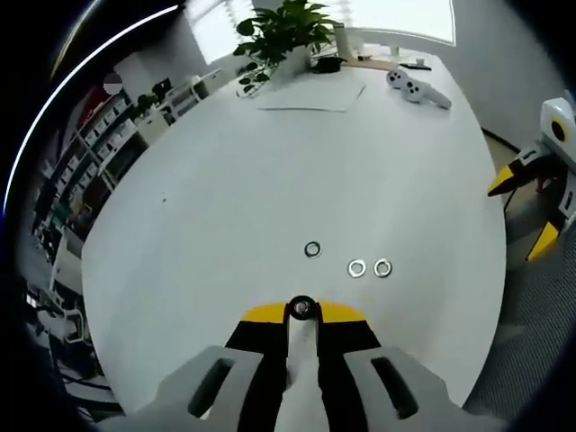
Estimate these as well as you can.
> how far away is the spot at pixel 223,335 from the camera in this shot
174 millimetres.
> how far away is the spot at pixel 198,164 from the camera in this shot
375 millimetres.
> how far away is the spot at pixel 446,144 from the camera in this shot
244 millimetres.
